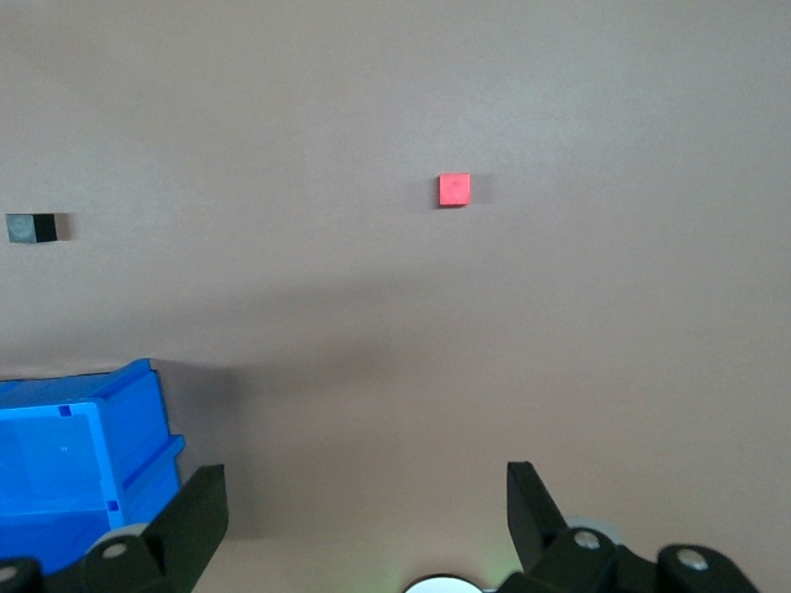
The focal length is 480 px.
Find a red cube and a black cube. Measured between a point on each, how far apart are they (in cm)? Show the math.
Red cube: pixel (454, 189), depth ~ 55.2 cm
Black cube: pixel (31, 227), depth ~ 59.7 cm
Gap across the image ~ 52.8 cm
Depth gap = 59.7 - 55.2 = 4.5 cm
Total distance = sqrt(gap across the image**2 + depth gap**2) = sqrt(52.8**2 + 4.5**2) = 53.0 cm
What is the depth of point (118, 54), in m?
0.572
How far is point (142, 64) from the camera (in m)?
0.572
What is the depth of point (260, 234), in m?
0.607
